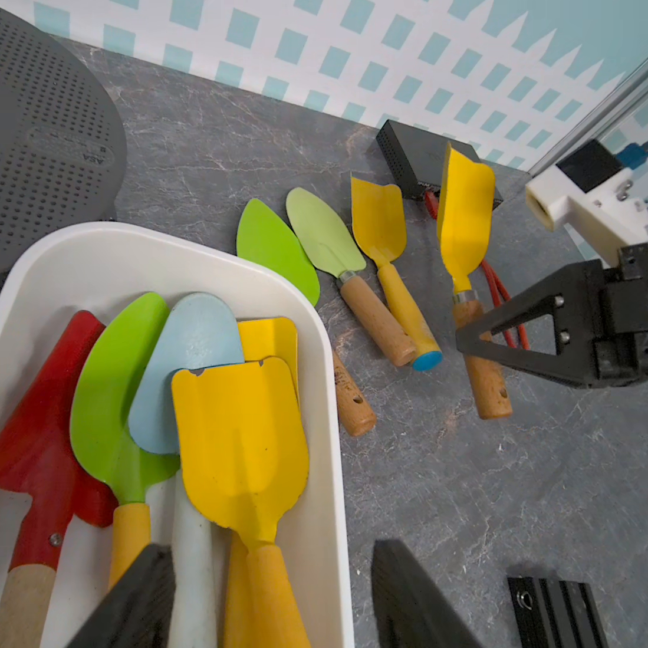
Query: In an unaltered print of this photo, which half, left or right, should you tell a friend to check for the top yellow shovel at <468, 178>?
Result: right
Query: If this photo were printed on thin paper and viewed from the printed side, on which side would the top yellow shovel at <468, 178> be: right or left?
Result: right
